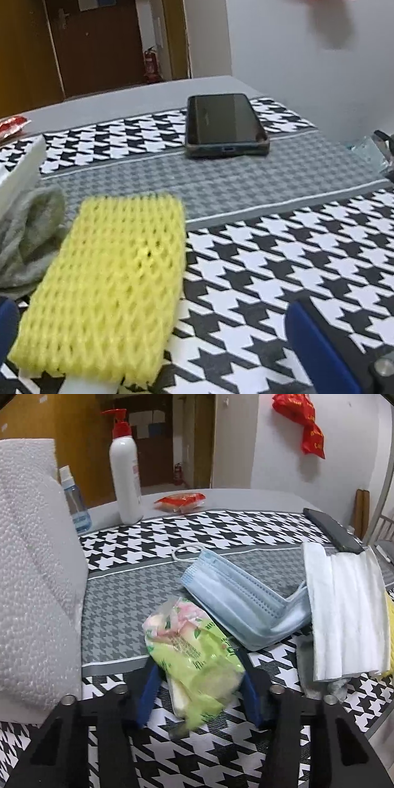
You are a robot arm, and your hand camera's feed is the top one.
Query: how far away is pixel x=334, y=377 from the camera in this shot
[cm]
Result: 7.2 cm
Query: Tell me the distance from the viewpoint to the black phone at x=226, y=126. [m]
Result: 0.310 m
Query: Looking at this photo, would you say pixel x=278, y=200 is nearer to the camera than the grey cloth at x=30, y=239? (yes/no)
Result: no
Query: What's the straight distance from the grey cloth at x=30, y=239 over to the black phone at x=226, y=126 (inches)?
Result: 8.5 in
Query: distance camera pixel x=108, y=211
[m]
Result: 0.179 m
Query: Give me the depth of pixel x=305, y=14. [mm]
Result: 1188 mm
